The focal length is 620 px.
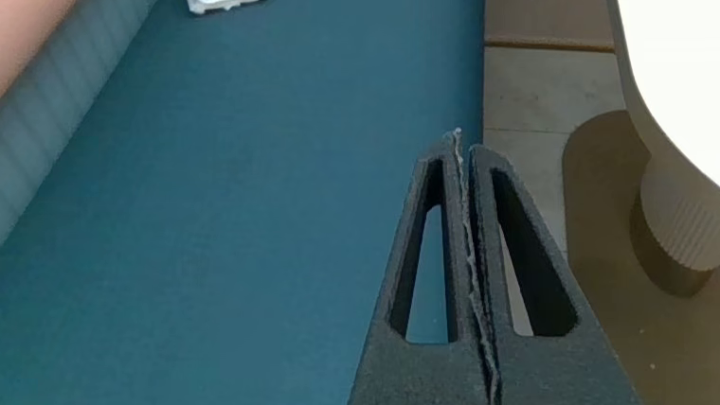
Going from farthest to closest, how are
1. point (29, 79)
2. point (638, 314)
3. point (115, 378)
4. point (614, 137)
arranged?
point (614, 137)
point (638, 314)
point (29, 79)
point (115, 378)

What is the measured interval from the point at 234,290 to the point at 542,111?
3.609ft

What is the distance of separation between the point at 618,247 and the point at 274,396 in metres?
0.898

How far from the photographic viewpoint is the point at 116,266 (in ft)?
2.075

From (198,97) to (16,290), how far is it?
0.304 m

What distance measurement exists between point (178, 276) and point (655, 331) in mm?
867

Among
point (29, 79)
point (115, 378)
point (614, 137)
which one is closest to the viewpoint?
point (115, 378)

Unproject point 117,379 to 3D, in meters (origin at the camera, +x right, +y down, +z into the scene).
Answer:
(-0.210, 0.154, 0.557)

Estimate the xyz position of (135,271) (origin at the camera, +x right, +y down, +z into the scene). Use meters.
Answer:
(-0.221, 0.067, 0.627)

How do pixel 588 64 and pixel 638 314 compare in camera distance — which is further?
pixel 588 64

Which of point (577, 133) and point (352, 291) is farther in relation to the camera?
point (577, 133)

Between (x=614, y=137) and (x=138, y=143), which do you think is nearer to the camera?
(x=138, y=143)

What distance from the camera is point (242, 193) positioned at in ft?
2.231

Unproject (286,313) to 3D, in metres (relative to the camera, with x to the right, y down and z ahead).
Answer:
(-0.067, 0.102, 0.579)

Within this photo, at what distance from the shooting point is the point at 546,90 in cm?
153.6

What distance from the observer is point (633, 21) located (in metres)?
0.382

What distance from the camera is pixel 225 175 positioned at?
69.9 centimetres

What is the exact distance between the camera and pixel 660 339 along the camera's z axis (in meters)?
1.076

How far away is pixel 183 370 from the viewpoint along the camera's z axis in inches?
21.87

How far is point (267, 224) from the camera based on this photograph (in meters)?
0.650

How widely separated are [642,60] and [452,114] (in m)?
0.395

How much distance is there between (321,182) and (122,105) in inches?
11.66

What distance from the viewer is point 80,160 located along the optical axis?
735mm
